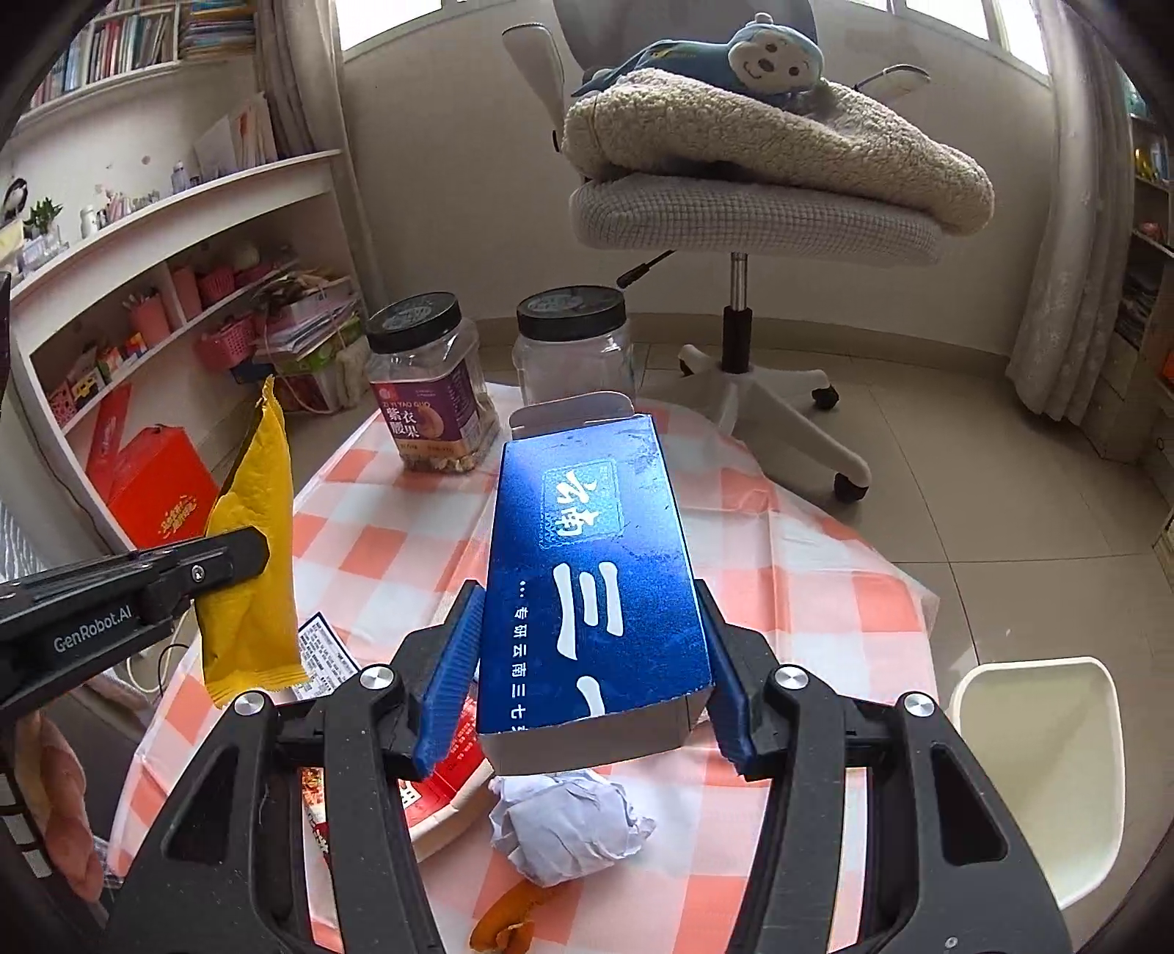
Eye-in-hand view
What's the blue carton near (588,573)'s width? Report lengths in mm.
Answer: I'd estimate 53 millimeters.
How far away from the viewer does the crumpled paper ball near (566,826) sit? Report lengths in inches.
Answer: Around 6 inches.
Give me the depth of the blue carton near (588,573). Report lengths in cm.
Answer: The camera is 11 centimeters from the blue carton near (588,573).
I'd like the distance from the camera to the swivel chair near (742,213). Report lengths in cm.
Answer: That's 36 centimeters.
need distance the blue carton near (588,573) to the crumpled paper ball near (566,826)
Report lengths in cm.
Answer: Estimated: 13 centimeters.
